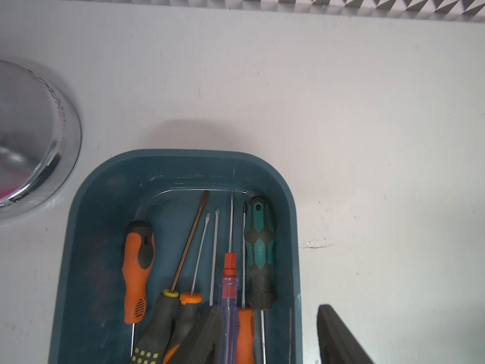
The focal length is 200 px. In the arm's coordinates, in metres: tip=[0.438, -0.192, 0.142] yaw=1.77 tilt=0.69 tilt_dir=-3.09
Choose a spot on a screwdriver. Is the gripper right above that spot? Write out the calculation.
Screwdriver: at (152, 344)
Spot straight below the gripper: (243, 271)
Offset right in the image ≈ -0.078 m
Offset up in the image ≈ -0.053 m
Image right, in the arm's axes = (cos(yaw), sin(yaw)) = (cos(1.77), sin(1.77)) = (-0.198, 0.980)
Image up, in the arm's axes = (-sin(yaw), cos(yaw)) = (-0.980, -0.198)
Move = offset right × image right + offset up × image up = -0.078 × (-0.198, 0.980) + (-0.053) × (-0.980, -0.198) = (0.067, -0.066) m
Goal = tip + move = (0.438, -0.192) + (0.067, -0.066) = (0.505, -0.258) m
Distance to move = √(0.067² + (-0.066)²) = 0.094 m
Lined up (within 0.02 m)? 0.094 ≥ 0.02, so no
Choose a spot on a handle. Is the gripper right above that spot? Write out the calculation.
Handle: at (140, 243)
Spot straight below the gripper: (243, 271)
Offset right in the image ≈ -0.096 m
Offset up in the image ≈ 0.026 m
Image right, in the arm's axes = (cos(yaw), sin(yaw)) = (cos(1.77), sin(1.77)) = (-0.198, 0.980)
Image up, in the arm's axes = (-sin(yaw), cos(yaw)) = (-0.980, -0.198)
Move = offset right × image right + offset up × image up = -0.096 × (-0.198, 0.980) + 0.026 × (-0.980, -0.198) = (-0.006, -0.099) m
Goal = tip + move = (0.438, -0.192) + (-0.006, -0.099) = (0.432, -0.291) m
Distance to move = √((-0.006)² + (-0.099)²) = 0.099 m
Lined up (within 0.02 m)? 0.099 ≥ 0.02, so no
